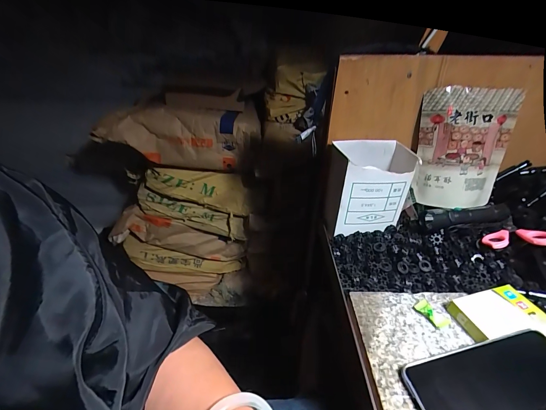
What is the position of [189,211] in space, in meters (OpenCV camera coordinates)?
(-0.336, 0.028, 1.129)

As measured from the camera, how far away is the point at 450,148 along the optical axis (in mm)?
465

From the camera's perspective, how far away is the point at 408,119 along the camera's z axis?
0.488m

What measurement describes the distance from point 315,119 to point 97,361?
1.544ft

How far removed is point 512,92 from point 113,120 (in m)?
1.057

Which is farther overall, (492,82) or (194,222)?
(194,222)

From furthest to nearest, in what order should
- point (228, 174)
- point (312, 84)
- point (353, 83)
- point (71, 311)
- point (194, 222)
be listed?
point (194, 222)
point (228, 174)
point (312, 84)
point (353, 83)
point (71, 311)

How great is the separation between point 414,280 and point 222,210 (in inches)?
30.65

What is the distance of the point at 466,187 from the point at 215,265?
3.470 ft

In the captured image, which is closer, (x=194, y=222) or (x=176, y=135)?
(x=176, y=135)

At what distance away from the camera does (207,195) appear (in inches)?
41.13

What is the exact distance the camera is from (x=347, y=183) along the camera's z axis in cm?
44.9

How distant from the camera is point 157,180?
1042mm

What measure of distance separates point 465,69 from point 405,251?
11.90 inches

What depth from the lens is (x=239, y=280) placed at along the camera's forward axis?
1.337 m

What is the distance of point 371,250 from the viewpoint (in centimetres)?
46.0

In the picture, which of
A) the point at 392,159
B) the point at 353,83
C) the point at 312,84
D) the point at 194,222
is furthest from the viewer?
the point at 194,222

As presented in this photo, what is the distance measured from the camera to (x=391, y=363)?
30.5 centimetres

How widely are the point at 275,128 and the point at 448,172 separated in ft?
2.035

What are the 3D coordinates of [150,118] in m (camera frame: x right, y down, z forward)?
(-0.400, -0.280, 0.918)

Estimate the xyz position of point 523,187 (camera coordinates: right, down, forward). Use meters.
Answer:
(0.464, -0.032, 0.525)

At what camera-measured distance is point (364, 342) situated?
326mm
